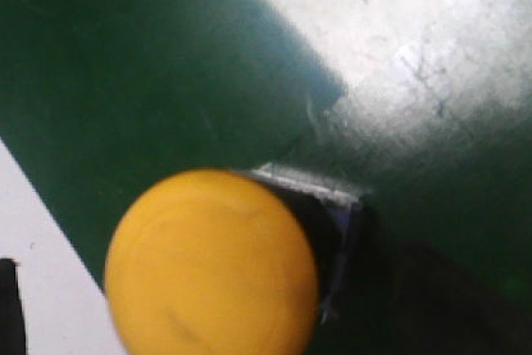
<question>From the wrist camera's point of view, how high or low is the yellow button located at (210, 276) relative to the gripper's aim? Give it in cm.</question>
<answer>Target offset 1.3cm up.</answer>
